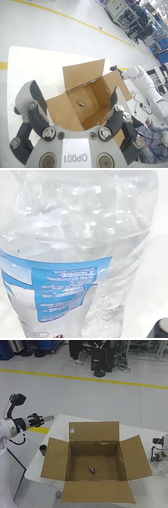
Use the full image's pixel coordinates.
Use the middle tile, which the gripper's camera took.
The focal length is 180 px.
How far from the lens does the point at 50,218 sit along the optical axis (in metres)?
0.108

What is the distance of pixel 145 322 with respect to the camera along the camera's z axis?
0.692 ft

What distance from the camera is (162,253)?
0.486 ft

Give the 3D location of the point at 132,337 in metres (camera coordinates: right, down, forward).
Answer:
(0.060, 0.107, 0.230)

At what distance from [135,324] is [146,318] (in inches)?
0.57

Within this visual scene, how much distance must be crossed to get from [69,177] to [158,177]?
0.053m

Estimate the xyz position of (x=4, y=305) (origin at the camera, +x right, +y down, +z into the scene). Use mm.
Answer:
(-76, 51, 166)

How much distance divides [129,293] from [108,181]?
0.107m

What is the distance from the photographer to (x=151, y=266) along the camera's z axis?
155 mm

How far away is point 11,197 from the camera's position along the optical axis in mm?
107

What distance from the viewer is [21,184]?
0.337 feet

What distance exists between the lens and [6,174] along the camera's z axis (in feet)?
0.324

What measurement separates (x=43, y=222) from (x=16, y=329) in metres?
0.144

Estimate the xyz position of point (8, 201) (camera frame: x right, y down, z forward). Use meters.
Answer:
(-0.046, -0.031, 0.108)

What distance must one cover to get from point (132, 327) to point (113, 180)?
17.3 cm

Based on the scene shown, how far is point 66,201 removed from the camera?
106mm

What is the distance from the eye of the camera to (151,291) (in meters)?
0.177
